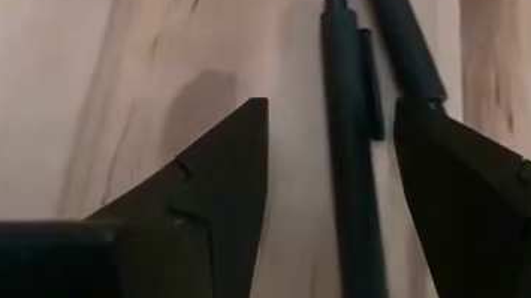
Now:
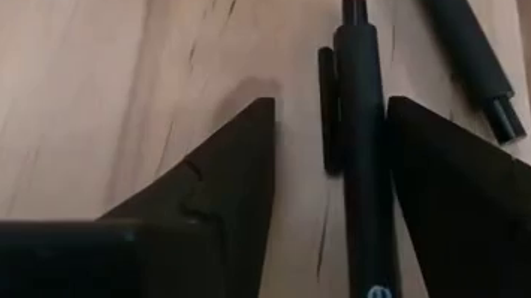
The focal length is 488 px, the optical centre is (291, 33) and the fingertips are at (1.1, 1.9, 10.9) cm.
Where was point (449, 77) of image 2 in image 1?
[390, 79]
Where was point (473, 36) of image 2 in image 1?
[415, 43]
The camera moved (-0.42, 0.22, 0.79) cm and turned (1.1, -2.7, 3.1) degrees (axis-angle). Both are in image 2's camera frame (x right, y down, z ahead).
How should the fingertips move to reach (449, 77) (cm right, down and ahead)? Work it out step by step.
Same point in image 1: (390, 79)
Lens distortion: small
With the camera's turn undone = (390, 79) rotated by (-1.1, 2.7, -3.1) degrees = (417, 83)
Shift in x = 417 − 449 = -32 px
Pixels from centre = 417 − 291 = 126 px
Depth = (focal length × move right − pixels from centre × move ahead) / shift = (488 × (-0.42) − 126 × 0.79) / (-32) = (-204.96 − 99.54) / (-32) = -304.5 / (-32) = 9.5 cm
Right of the camera = (x − centre x) × depth / focal length = (449 − 291) × 9.5 / 488 = 3.1 cm
Down from the camera = (y − centre y) × depth / focal length = (77 − 33) × 9.5 / 488 = 0.9 cm
Offset = (right, down, depth) − fingertips = (3.1, 0.9, 9.5) − (1.1, 1.9, 10.9) = (2.0, -1.0, -1.4) cm
Would the fingertips close on that exact spot? maybe
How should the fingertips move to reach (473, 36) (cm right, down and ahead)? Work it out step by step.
Same point in image 1: (415, 43)
Lens distortion: small
With the camera's turn undone = (415, 43) rotated by (-1.1, 2.7, -3.1) degrees = (440, 45)
Shift in x = 440 − 473 = -33 px
Pixels from centre = 440 − 291 = 149 px
Depth = (focal length × move right − pixels from centre × move ahead) / shift = (488 × (-0.42) − 149 × 0.79) / (-33) = (-204.96 − 117.71) / (-33) = -322.67 / (-33) = 9.8 cm
Right of the camera = (x − centre x) × depth / focal length = (473 − 291) × 9.8 / 488 = 3.7 cm
Down from the camera = (y − centre y) × depth / focal length = (36 − 33) × 9.8 / 488 = 0.1 cm
Offset = (right, down, depth) − fingertips = (3.7, 0.1, 9.8) − (1.1, 1.9, 10.9) = (2.6, -1.8, -1.1) cm
Would the fingertips close on that exact spot? no
